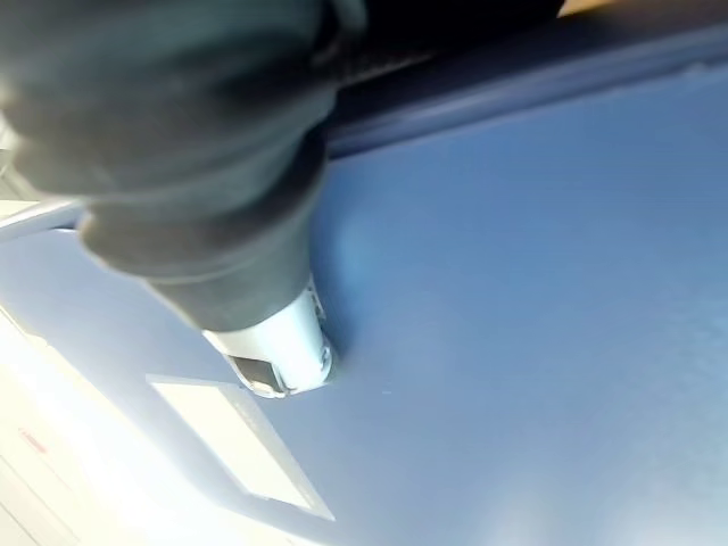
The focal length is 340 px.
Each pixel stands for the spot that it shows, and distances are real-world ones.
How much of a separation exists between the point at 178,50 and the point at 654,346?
0.297 feet

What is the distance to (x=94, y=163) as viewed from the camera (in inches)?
1.82

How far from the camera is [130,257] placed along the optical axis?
0.058 metres

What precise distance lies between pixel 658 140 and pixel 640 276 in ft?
0.078

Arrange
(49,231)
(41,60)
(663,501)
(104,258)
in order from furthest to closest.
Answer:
1. (49,231)
2. (663,501)
3. (104,258)
4. (41,60)

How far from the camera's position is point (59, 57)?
3.6cm

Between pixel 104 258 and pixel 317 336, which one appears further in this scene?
pixel 317 336

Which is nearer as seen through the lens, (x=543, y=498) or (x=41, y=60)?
(x=41, y=60)

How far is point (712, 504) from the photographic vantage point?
84mm

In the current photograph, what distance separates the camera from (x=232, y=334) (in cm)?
7.5

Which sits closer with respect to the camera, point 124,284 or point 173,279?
point 173,279

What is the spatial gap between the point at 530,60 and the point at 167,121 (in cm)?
5.0

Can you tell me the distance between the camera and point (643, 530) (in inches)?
3.91

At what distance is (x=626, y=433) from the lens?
0.264ft

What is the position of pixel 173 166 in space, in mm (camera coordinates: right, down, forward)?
(-23, -15, 45)

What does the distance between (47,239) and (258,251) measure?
0.367ft

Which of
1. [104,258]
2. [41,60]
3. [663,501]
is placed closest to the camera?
[41,60]

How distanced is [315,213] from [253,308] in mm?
27

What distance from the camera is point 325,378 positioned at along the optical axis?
111 millimetres

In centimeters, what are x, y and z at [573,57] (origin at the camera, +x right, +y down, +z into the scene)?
(3.1, -3.2, 4.8)

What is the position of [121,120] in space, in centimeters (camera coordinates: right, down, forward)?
(-2.8, -2.0, 4.2)

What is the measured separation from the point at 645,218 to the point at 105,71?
77 mm

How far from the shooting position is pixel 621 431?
0.081 meters
